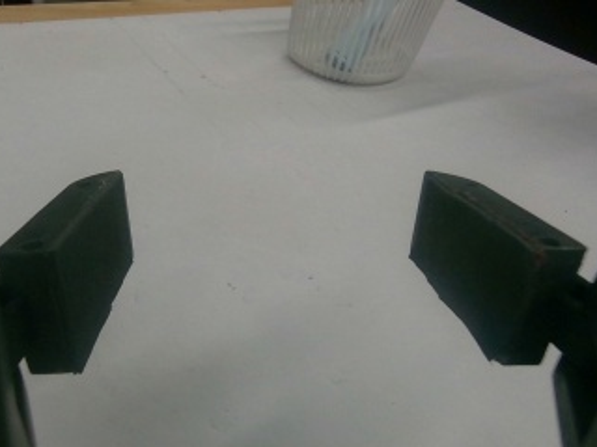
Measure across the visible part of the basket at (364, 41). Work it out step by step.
True size: about 12.0 cm
Edges: (288, 42), (422, 42)
Size in pixels = 422 - 288 = 134 px
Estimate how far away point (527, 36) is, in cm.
56.7
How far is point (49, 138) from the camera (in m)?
0.24
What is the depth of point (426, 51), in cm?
46.0
